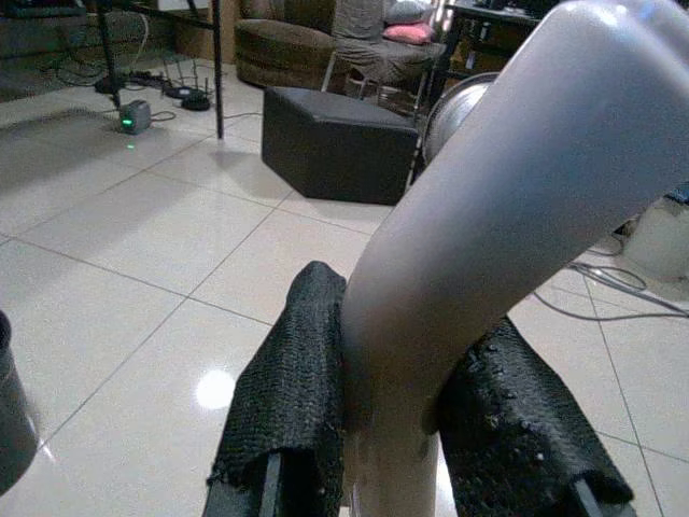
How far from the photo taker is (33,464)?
0.694 metres

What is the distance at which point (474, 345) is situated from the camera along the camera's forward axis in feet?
0.217

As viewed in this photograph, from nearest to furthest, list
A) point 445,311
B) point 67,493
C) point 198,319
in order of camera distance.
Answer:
1. point 445,311
2. point 67,493
3. point 198,319

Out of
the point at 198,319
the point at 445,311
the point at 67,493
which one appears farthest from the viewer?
the point at 198,319

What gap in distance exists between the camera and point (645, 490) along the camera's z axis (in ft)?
2.661

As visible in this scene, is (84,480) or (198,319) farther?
(198,319)

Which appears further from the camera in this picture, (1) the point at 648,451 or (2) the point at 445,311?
(1) the point at 648,451

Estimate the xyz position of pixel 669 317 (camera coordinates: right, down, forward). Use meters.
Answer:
(0.945, 0.178, 1.266)

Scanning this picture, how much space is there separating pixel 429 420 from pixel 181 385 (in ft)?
2.839

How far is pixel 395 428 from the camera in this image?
75 millimetres

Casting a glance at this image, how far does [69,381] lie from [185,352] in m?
0.209

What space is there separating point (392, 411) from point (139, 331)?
3.214 feet

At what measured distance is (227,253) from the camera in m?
1.205

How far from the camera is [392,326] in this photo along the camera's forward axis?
0.064m

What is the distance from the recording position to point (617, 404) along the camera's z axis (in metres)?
0.967

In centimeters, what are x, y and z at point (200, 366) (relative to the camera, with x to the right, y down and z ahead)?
(-29.2, 22.5, 88.3)

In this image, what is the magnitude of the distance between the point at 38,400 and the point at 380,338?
93.8 cm

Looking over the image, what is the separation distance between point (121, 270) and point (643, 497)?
120.9 centimetres

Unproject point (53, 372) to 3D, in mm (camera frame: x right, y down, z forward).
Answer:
(-554, 221, 827)

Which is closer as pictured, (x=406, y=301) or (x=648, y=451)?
(x=406, y=301)

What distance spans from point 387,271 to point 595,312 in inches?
53.74

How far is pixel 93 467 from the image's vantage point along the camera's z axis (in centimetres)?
69.9

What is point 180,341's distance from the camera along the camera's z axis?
92.7cm
